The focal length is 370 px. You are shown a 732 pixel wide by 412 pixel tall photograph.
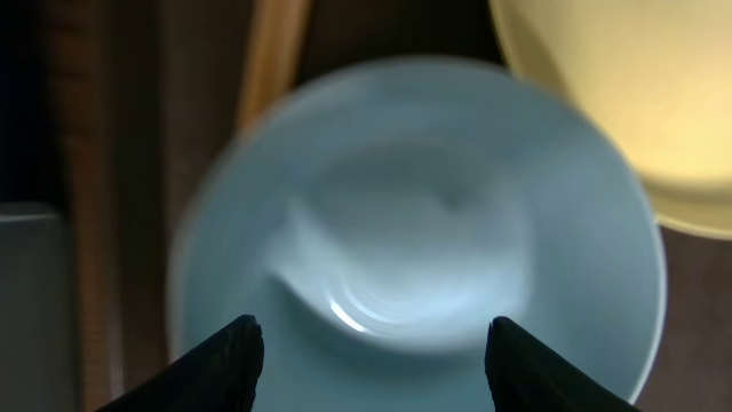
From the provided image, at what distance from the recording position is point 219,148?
0.127 metres

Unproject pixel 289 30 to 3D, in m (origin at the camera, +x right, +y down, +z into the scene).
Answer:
(-0.026, -0.057, 0.119)

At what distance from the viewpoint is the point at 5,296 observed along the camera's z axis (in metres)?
0.108

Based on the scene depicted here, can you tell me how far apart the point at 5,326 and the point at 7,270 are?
0.055ft

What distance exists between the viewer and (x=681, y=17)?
0.127 m

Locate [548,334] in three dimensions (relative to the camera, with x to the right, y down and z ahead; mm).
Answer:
(58, 42, 120)

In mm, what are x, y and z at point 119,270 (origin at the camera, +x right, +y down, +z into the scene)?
(-89, 23, 131)

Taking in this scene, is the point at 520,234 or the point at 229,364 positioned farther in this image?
the point at 520,234

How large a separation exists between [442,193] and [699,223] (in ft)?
0.292

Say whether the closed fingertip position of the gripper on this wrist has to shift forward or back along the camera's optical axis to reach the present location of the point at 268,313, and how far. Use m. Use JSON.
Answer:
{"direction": "forward", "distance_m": 0.031}

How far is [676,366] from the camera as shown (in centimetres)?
14.9

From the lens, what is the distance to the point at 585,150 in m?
0.089

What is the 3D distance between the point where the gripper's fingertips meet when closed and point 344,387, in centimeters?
4.4

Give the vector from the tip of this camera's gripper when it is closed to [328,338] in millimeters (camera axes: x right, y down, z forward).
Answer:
(-14, 14, 41)

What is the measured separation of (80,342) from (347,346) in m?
0.097

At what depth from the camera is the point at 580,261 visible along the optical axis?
0.356 feet

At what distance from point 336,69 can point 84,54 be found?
82 millimetres

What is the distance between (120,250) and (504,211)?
0.453ft

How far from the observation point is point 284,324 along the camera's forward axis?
0.130 meters

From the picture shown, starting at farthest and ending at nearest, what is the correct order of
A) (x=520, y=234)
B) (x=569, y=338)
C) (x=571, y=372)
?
1. (x=520, y=234)
2. (x=569, y=338)
3. (x=571, y=372)

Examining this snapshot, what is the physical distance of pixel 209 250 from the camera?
0.092m

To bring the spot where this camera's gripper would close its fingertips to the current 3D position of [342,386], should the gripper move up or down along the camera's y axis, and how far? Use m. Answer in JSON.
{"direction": "down", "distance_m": 0.028}

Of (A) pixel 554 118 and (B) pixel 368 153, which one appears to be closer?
(A) pixel 554 118

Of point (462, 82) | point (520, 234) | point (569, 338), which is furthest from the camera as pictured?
point (520, 234)

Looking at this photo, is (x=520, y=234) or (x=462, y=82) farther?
(x=520, y=234)

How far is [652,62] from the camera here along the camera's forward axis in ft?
0.423

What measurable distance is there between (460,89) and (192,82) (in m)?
0.089
